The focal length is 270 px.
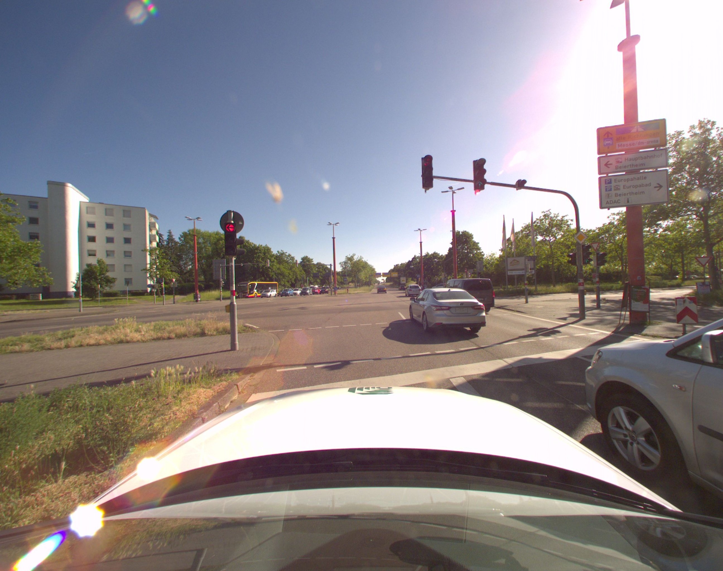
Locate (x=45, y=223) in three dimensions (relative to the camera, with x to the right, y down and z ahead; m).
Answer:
(-58.96, -11.00, 49.66)

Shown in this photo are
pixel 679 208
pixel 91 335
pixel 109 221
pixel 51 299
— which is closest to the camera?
pixel 91 335

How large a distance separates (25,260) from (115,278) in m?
21.1

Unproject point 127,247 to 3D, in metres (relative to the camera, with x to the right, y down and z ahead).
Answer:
(-49.00, -7.34, 55.51)

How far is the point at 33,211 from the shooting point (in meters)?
48.9

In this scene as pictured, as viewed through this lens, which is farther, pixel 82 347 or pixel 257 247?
pixel 257 247

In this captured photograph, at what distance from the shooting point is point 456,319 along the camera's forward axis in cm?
783

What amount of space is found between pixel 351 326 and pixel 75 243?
6699cm

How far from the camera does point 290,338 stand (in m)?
8.46

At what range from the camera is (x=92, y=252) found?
52901 mm

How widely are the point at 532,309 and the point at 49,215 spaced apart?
73292mm

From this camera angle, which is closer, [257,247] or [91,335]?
[91,335]

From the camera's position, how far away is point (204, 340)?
8.35 m

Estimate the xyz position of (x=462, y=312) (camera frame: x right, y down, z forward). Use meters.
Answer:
(2.76, 0.80, 7.79)

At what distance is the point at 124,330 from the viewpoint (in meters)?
9.28

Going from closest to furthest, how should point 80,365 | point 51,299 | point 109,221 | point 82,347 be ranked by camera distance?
point 80,365, point 82,347, point 51,299, point 109,221

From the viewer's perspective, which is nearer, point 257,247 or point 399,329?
point 399,329

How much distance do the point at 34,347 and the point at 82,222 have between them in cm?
6479

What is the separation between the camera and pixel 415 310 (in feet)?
35.6

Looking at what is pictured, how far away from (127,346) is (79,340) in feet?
6.18

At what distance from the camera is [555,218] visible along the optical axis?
35.9 meters

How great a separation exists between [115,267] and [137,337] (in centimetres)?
6316

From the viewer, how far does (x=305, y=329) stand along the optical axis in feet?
32.8
